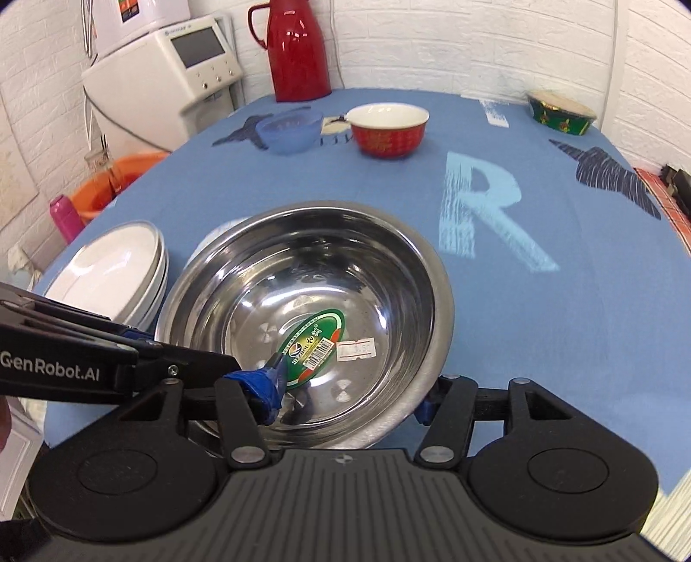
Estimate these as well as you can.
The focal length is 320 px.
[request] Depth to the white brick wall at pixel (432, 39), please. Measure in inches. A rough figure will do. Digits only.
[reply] 22
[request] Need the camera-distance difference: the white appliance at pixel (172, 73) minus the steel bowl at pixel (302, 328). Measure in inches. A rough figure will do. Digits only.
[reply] 15
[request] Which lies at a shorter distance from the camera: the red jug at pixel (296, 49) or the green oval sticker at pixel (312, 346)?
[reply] green oval sticker
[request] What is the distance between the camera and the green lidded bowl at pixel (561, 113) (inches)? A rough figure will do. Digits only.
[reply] 18
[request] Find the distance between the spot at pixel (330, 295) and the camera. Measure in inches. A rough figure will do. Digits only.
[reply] 7
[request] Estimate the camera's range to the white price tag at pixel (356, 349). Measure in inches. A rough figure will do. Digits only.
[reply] 6
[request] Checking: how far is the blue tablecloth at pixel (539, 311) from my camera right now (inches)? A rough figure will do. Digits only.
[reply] 9
